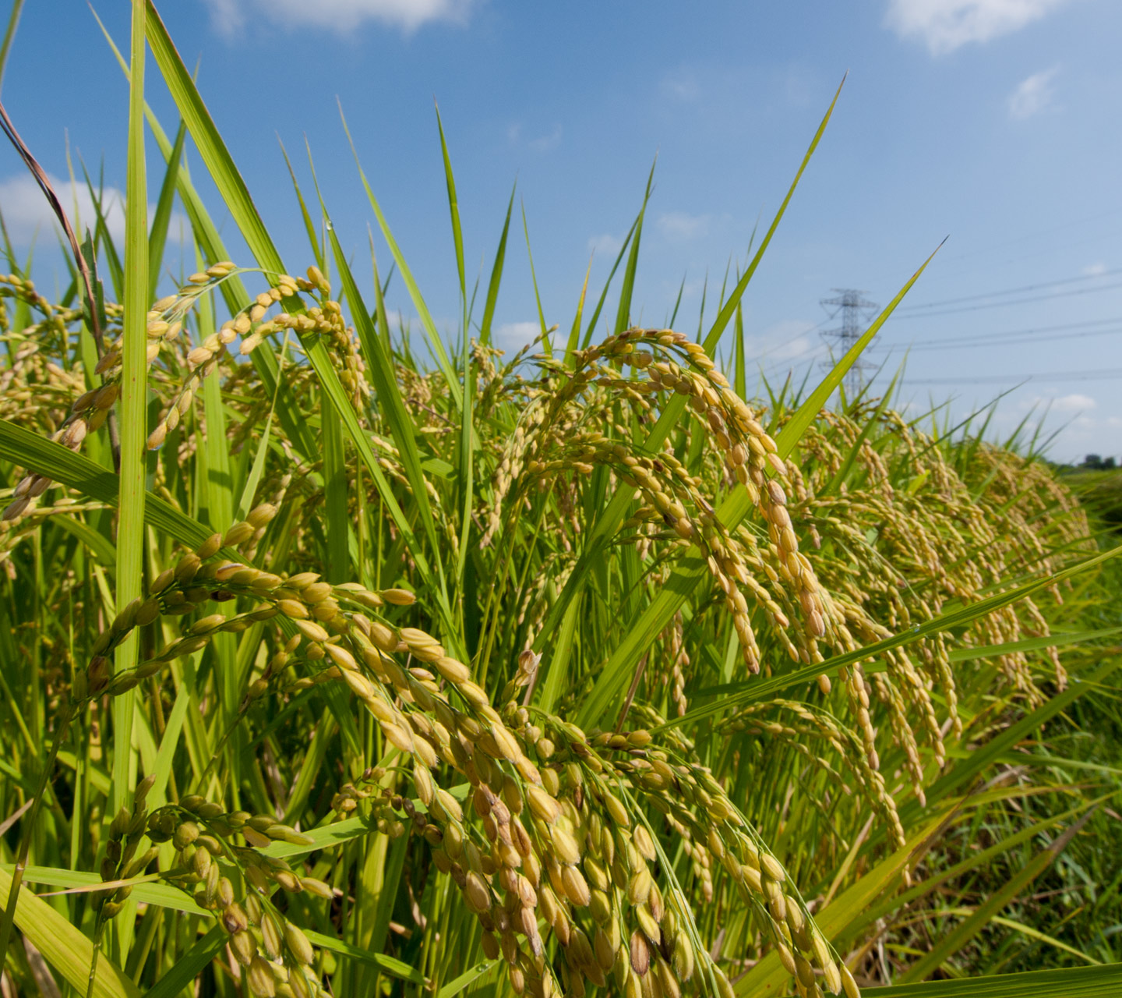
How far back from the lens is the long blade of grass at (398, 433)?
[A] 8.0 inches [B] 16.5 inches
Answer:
B
